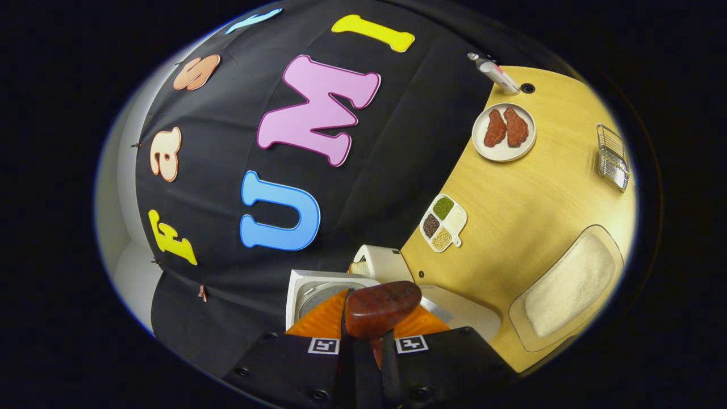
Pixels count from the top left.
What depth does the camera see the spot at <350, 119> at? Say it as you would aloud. Forty-eight centimetres.
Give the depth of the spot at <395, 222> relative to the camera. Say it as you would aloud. Sixty-seven centimetres.
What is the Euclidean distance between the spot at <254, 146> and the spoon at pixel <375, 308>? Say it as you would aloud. Fifty-eight centimetres.
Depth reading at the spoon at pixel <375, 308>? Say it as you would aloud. Eight centimetres.
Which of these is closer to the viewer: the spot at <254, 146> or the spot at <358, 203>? The spot at <254, 146>.
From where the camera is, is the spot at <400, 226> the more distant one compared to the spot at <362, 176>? Yes.
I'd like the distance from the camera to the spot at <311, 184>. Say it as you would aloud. Fifty-five centimetres.
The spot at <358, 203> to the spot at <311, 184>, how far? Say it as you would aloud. Seventeen centimetres.
